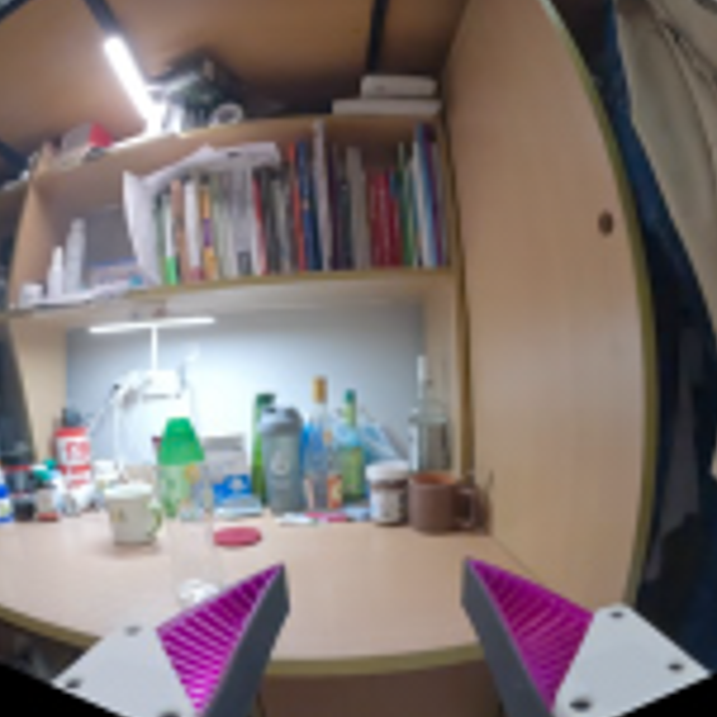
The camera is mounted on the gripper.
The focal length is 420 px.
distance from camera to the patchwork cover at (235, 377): not in frame
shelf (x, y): (244, 282)
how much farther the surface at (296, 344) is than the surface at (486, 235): 46.7 cm
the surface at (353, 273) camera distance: 74.2 cm
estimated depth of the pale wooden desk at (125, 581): 44.4 cm
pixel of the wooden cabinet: (543, 282)
